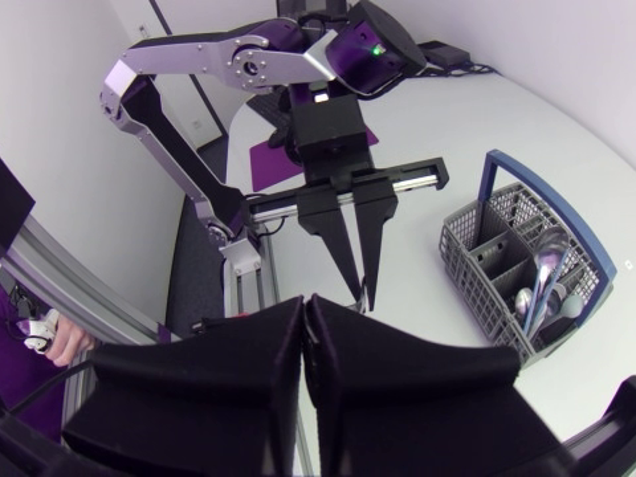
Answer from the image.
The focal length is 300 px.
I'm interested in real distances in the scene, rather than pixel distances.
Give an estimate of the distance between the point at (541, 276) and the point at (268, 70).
0.345 metres

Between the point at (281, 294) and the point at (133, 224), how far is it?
1.410 metres

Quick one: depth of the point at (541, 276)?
0.257 metres

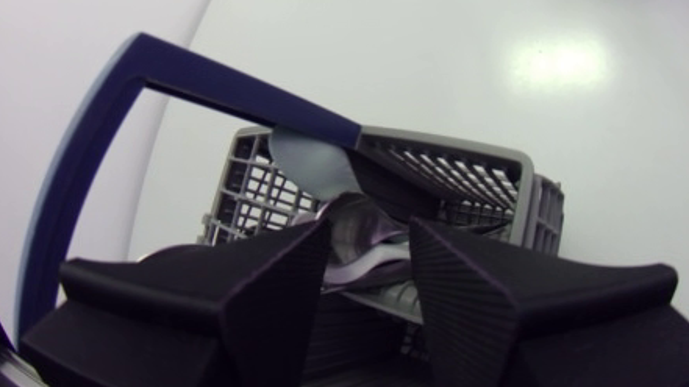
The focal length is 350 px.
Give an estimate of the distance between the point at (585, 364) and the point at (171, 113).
0.621 metres

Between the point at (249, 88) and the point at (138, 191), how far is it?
0.581 metres

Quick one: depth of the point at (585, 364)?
0.032 metres

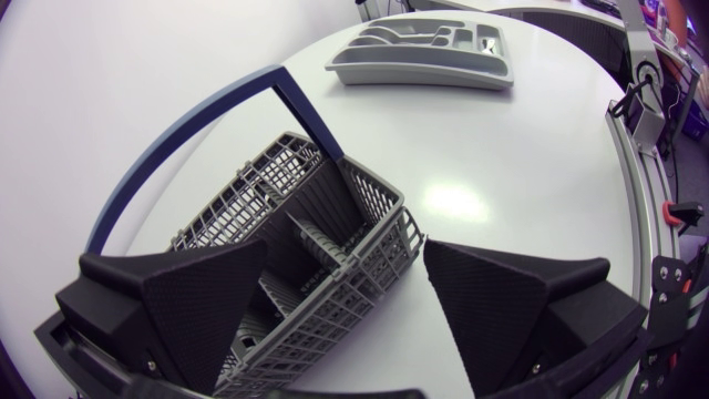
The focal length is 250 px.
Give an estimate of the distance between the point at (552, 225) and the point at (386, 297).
0.201 metres

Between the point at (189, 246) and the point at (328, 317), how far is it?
0.132 metres

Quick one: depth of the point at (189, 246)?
0.184 metres

